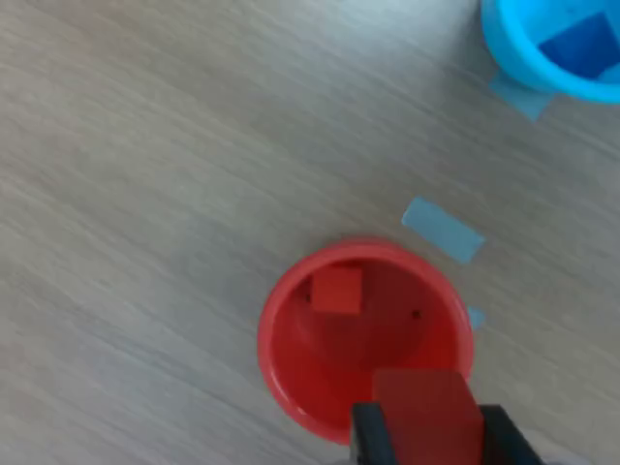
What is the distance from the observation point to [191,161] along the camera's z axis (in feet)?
1.09

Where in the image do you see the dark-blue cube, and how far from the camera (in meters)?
[578,44], 0.279 meters

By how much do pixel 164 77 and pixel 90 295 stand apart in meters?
0.13

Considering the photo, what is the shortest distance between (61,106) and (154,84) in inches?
2.15

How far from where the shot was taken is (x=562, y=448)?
0.34 metres

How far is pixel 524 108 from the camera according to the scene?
0.31 meters

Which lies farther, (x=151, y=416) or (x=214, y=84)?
(x=151, y=416)

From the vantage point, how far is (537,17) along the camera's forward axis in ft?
0.97

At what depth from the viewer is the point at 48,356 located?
0.36 m

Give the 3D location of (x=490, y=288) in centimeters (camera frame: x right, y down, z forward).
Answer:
(10.0, 3.0, 32.8)

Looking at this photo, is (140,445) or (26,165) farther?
(140,445)

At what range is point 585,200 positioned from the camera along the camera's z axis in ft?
1.03

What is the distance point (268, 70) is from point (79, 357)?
0.20m

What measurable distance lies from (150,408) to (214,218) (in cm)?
12.4

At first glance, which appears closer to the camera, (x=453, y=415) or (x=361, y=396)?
(x=453, y=415)

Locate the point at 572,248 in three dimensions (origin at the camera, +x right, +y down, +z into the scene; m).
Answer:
(0.141, 0.008, 0.320)

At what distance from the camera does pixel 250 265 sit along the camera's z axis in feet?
1.11

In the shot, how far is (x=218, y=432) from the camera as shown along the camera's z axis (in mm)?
359
